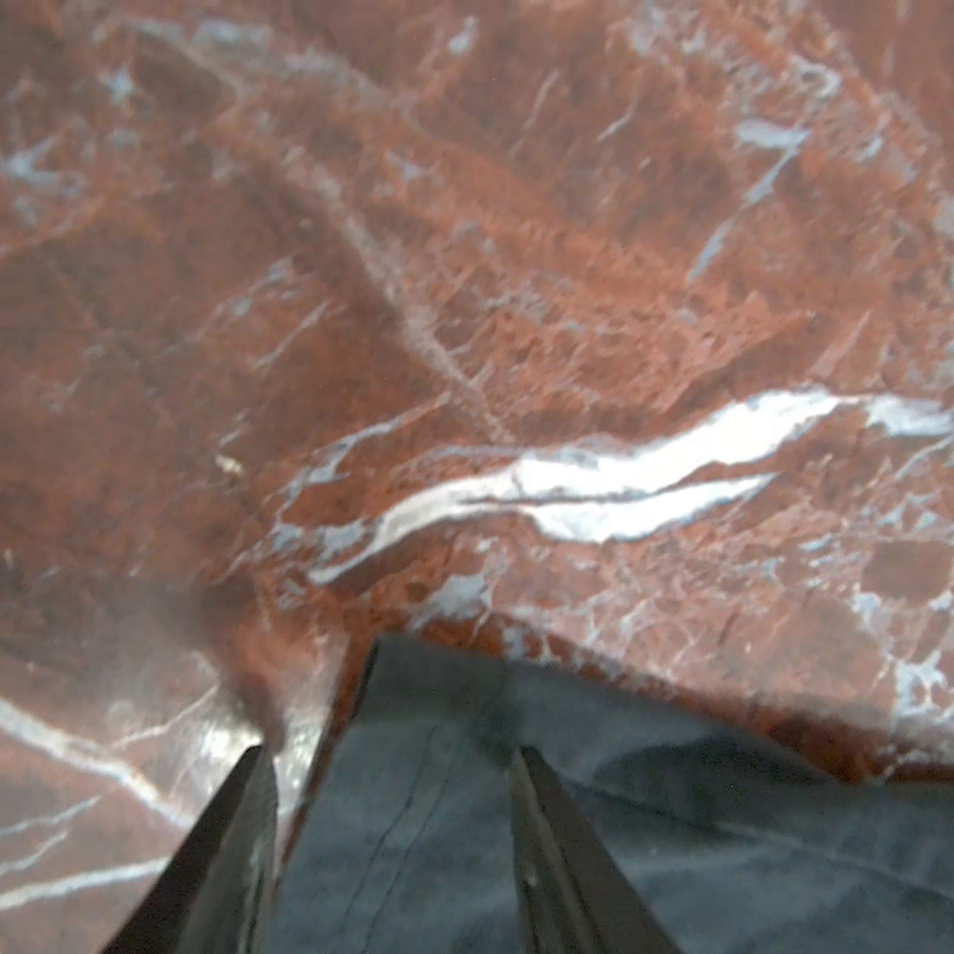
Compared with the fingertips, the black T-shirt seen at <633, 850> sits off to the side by 0.05 metres right.
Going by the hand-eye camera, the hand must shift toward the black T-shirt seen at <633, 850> down.
